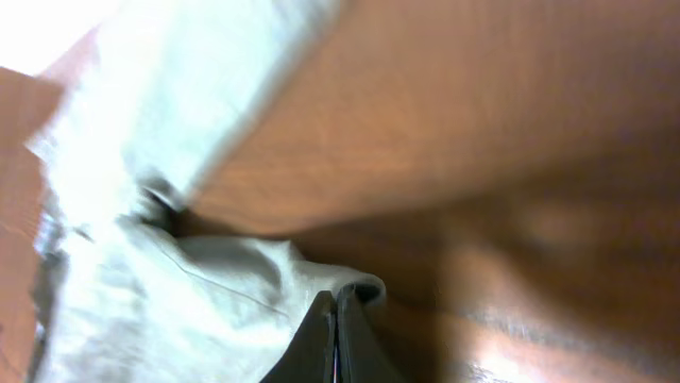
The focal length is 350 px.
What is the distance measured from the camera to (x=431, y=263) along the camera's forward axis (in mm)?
144

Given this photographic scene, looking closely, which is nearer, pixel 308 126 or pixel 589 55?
pixel 589 55

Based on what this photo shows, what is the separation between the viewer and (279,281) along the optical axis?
0.190 metres

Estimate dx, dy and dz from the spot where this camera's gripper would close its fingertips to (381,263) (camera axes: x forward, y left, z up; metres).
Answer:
(0.064, -0.021, 0.001)

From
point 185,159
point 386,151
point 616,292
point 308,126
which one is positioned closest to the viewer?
point 616,292

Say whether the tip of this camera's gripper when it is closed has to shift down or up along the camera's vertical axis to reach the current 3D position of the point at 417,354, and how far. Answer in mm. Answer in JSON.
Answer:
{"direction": "down", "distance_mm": 34}

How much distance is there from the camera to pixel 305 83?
20.7 centimetres

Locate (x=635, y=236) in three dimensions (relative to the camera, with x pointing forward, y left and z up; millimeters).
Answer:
(105, -92, -14)

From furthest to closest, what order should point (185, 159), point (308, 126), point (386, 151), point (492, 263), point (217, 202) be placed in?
point (185, 159) > point (217, 202) > point (308, 126) > point (386, 151) > point (492, 263)

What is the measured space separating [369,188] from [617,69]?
103 millimetres

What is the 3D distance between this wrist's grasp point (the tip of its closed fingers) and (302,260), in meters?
0.095

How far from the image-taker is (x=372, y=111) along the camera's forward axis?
0.571 ft

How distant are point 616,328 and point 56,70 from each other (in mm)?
824

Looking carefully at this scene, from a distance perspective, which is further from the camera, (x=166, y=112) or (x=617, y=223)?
(x=166, y=112)

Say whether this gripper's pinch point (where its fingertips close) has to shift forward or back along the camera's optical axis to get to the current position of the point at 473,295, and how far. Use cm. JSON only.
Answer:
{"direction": "forward", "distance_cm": 3.8}

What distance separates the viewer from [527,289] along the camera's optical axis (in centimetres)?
12.2

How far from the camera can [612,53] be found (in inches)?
4.54

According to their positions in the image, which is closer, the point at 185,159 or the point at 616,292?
the point at 616,292

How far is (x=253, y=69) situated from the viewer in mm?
239

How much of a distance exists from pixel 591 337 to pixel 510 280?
0.028 m

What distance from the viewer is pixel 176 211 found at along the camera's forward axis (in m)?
0.277

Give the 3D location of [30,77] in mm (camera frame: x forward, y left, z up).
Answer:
(760, 682, 251)

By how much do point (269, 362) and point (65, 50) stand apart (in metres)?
0.693

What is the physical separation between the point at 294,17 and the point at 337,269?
0.529 ft

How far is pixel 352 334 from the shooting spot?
6.8 centimetres

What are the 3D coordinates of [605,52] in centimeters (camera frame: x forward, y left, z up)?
(11.7, -9.2, 4.7)

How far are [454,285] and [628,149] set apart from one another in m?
0.075
